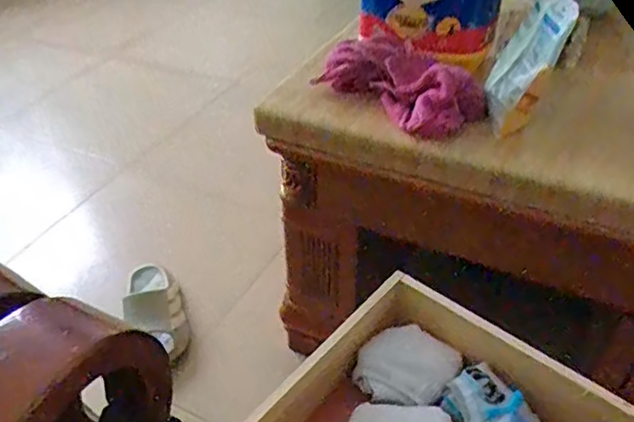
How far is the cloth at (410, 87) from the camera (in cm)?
85.0
